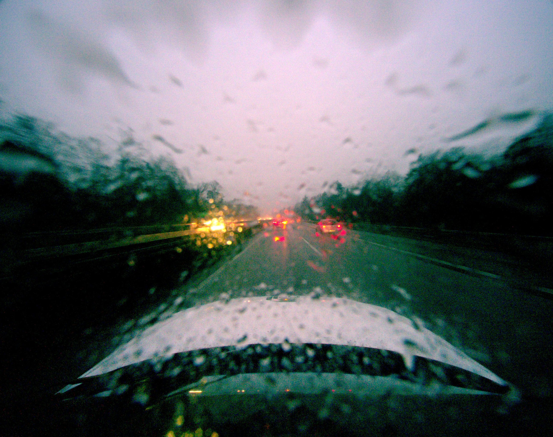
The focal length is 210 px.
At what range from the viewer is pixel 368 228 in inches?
931

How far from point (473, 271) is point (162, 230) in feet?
30.9

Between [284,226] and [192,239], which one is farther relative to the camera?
[284,226]

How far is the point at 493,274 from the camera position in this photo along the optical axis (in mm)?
5371

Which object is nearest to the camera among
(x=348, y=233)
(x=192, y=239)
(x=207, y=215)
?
(x=192, y=239)

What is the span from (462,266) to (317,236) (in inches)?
412

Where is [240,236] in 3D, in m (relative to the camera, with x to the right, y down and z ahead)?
(-2.67, 1.26, 13.90)

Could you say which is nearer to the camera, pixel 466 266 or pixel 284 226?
pixel 466 266

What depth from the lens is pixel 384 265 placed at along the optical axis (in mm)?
6436

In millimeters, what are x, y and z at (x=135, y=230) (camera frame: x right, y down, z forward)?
(-3904, 368, 5589)

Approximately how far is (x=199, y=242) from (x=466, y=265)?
9663mm

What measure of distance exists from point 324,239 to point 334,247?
1.03 meters

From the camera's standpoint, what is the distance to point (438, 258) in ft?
24.3

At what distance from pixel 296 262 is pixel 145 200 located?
5103 cm

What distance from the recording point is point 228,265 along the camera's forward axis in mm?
6927

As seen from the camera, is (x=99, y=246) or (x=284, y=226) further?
(x=284, y=226)

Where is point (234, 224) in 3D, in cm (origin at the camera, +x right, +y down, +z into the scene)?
(-400, 63, 1808)

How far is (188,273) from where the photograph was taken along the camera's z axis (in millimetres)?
6092

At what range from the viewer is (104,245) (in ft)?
15.7

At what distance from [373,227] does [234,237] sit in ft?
54.6

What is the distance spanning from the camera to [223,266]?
6.71 metres

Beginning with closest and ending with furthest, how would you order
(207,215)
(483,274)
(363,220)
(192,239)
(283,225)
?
(483,274) < (192,239) < (363,220) < (283,225) < (207,215)

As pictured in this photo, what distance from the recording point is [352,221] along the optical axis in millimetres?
16081
